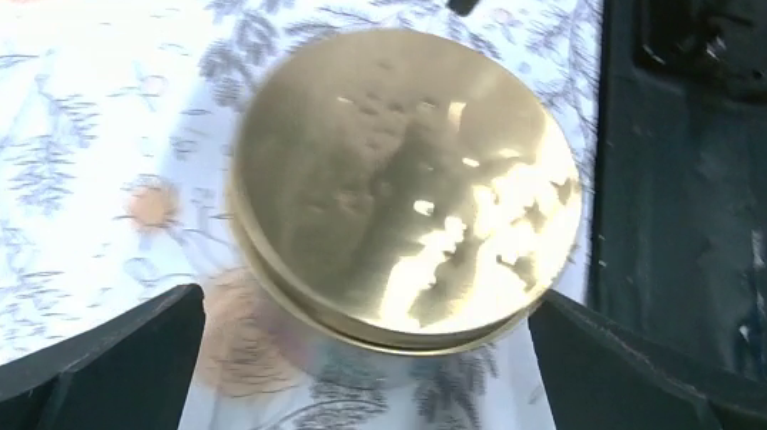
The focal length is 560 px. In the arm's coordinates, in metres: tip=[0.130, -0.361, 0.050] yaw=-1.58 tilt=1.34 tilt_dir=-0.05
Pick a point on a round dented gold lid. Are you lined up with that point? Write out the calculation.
Round dented gold lid: at (405, 191)
Spot straight below the gripper: (365, 300)
Error right in the image ≈ 0.004 m
Error up in the image ≈ 0.014 m
Image right, in the arm's axes = (cos(yaw), sin(yaw)) = (cos(-1.58), sin(-1.58)) = (-0.009, -1.000)
Image up, in the arm's axes = (-sin(yaw), cos(yaw)) = (1.000, -0.009)
Move = error right · image right + error up · image up = 0.004 · (-0.009, -1.000) + 0.014 · (1.000, -0.009) = (0.014, -0.004) m
Target = tip + move = (0.130, -0.361) + (0.014, -0.004) = (0.144, -0.365) m
Length of the move = √(0.014² + (-0.004)²) = 0.015 m
Lined up (within 0.02 m)? 0.015 < 0.02, so yes
